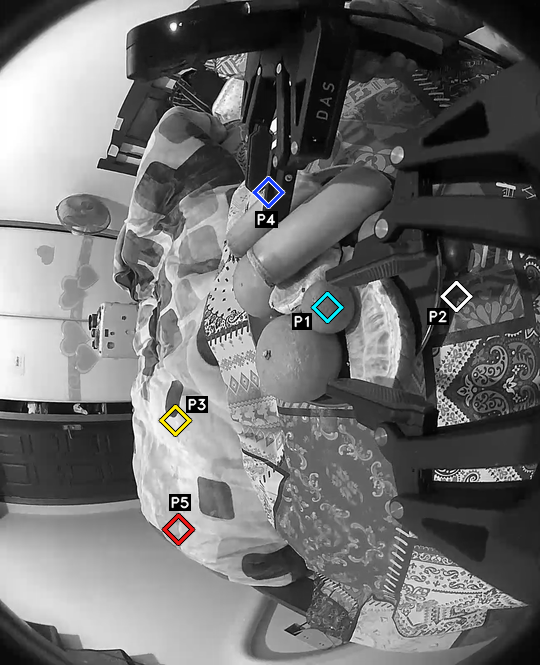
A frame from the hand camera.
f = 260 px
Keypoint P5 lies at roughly 44.9 centimetres from the camera.
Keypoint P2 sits 12.8 centimetres from the camera.
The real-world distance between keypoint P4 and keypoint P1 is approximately 8.3 centimetres.
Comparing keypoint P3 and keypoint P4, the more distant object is keypoint P3.
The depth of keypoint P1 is 14.9 centimetres.
